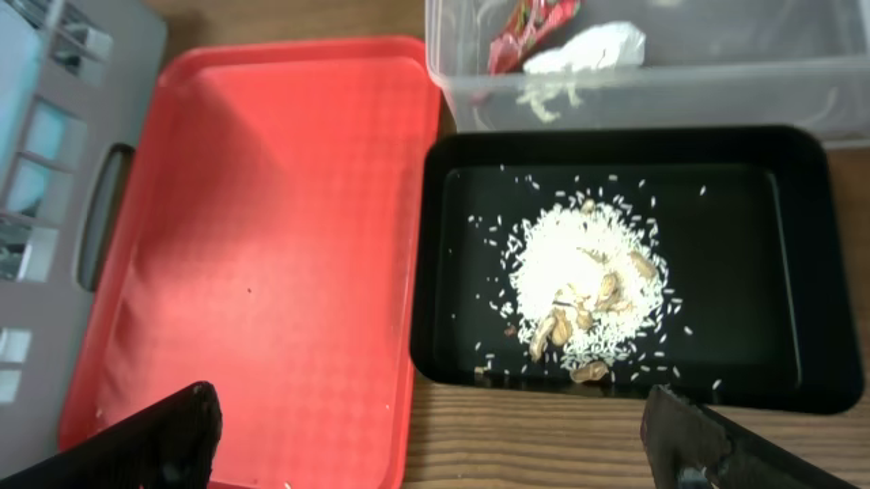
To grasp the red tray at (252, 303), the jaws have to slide left.
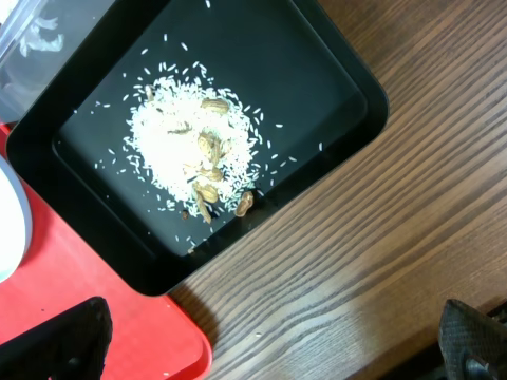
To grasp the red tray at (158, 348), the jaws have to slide left.
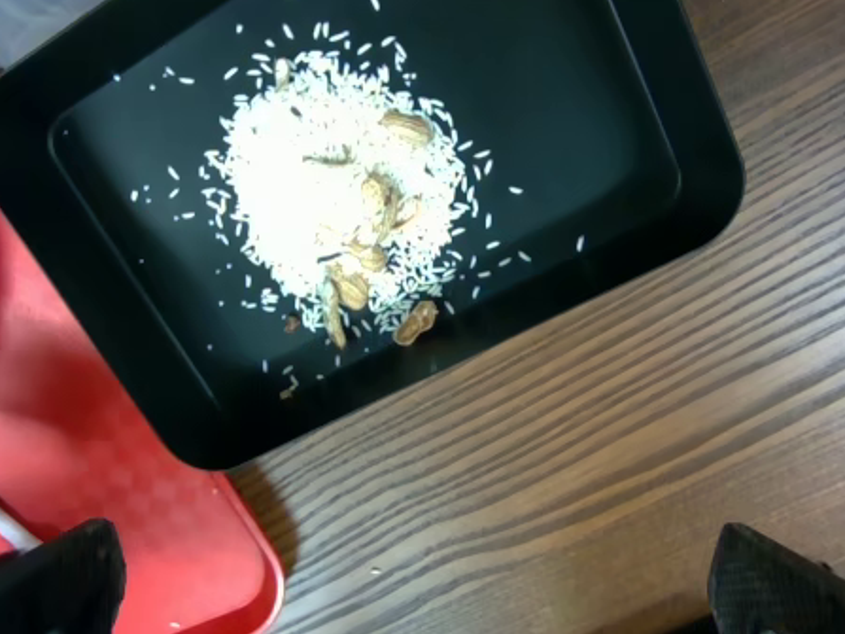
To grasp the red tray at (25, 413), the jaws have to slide left.
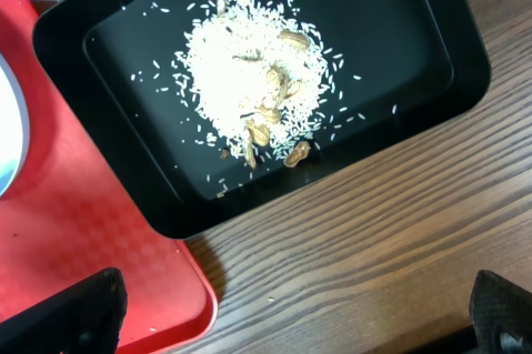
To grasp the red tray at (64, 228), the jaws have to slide left.
